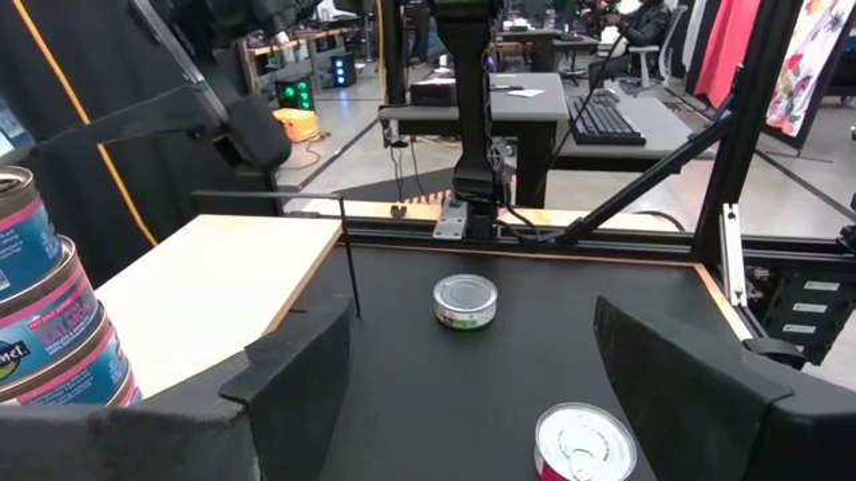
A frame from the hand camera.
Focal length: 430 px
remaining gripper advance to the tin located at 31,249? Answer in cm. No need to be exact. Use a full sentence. The approach-axis offset between the TCP and the tin located at 31,249 is 9 cm.
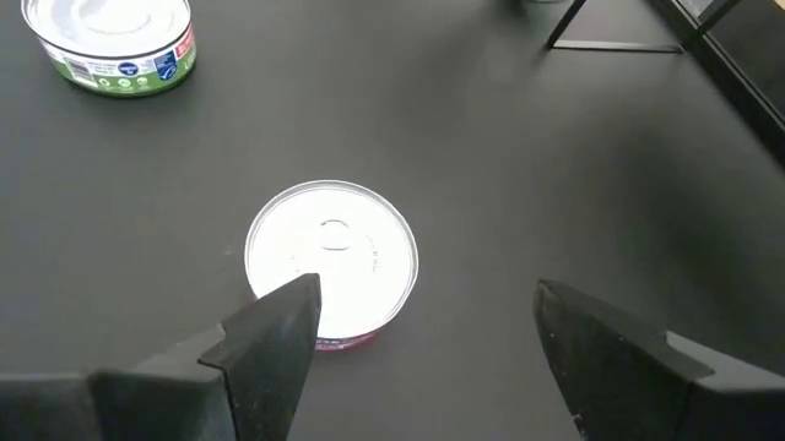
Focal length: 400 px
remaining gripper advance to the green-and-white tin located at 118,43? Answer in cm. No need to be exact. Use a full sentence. The approach-axis offset between the TCP and the green-and-white tin located at 118,43 is 15 cm.
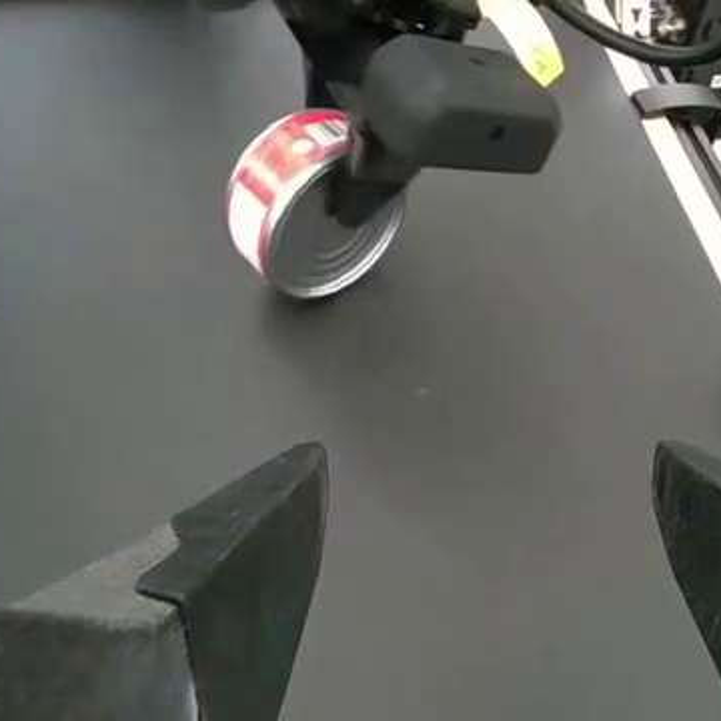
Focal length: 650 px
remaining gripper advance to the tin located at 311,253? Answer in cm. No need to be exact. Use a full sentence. The approach-axis offset between the TCP and the tin located at 311,253 is 21 cm.
